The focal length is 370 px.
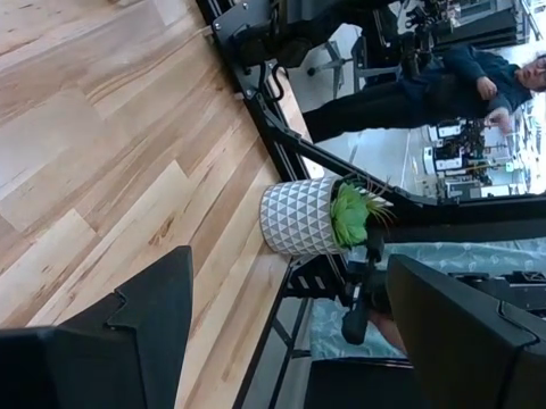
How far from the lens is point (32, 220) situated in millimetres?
323

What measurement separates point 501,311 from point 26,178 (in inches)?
14.38

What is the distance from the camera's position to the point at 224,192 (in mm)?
568

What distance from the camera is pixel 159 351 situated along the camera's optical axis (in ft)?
0.198

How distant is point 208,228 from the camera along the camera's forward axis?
1.729 ft

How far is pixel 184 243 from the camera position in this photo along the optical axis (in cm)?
48.3

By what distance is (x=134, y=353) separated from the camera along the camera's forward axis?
54mm

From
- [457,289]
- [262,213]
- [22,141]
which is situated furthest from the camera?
[262,213]

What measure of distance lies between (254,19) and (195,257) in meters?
0.428

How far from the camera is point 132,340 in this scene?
61 mm

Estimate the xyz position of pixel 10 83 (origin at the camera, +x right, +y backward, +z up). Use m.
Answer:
(-0.226, -0.319, 0.105)

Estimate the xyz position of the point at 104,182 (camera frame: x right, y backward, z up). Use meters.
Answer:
(-0.178, -0.389, 0.023)

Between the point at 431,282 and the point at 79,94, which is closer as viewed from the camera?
the point at 431,282

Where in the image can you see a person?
(480, 80)

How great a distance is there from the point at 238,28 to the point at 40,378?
64.1cm

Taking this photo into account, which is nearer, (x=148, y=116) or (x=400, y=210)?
(x=148, y=116)

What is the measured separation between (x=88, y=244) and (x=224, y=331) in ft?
0.819

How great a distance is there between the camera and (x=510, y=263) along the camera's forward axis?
245.9 cm
